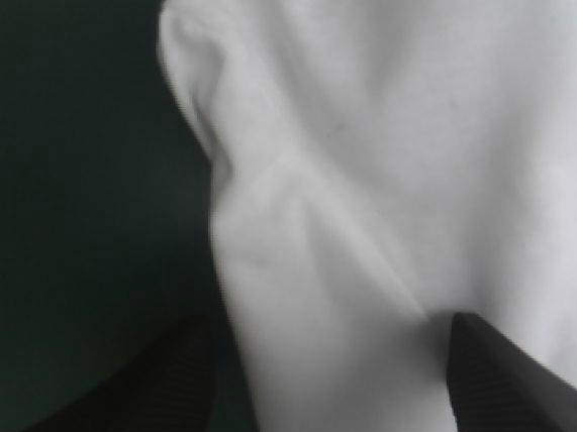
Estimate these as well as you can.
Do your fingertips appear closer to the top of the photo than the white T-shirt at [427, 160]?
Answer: No.
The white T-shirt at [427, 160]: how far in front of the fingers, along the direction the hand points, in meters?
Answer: Approx. 0.016 meters.
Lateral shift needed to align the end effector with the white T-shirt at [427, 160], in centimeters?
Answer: Around 2.4 centimeters to the right.
